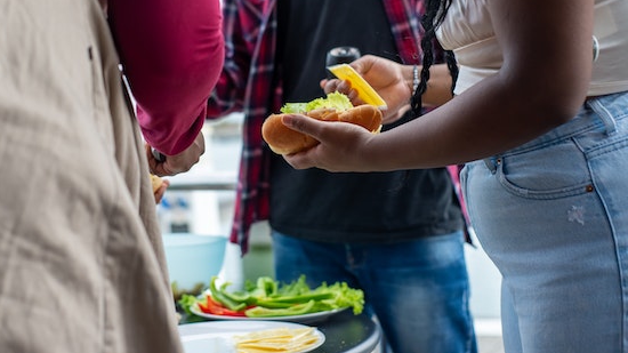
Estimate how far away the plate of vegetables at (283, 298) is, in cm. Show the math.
Edges: (180, 299), (365, 297)
Physical size ≈ 37.9 cm
Size in the image = sqrt((365 - 180)^2 + (299 - 297)^2) = 185 px
Focal length ≈ 910 px
Distance from the camera = focal length * physical size / size in the image = 910 * 37.9 / 185 = 186.4 cm
